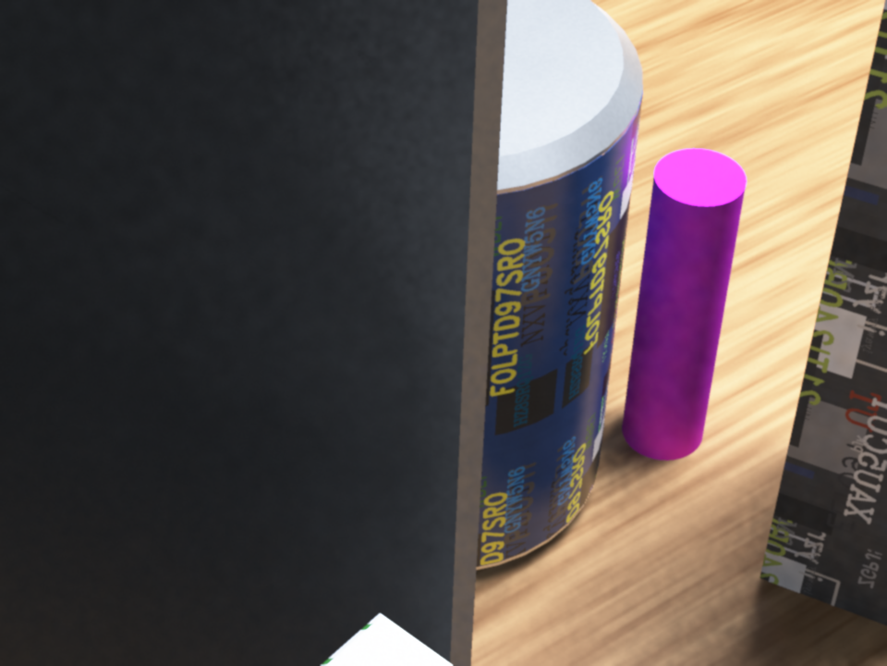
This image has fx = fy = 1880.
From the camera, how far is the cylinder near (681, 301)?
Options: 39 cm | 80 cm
39 cm
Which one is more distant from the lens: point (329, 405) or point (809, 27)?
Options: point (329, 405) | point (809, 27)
point (809, 27)
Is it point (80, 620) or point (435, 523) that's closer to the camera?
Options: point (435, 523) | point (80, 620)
point (435, 523)
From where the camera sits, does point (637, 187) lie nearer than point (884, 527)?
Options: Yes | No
No
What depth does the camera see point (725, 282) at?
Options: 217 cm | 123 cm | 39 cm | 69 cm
39 cm
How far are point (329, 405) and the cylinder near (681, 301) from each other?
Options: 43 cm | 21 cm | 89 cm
21 cm
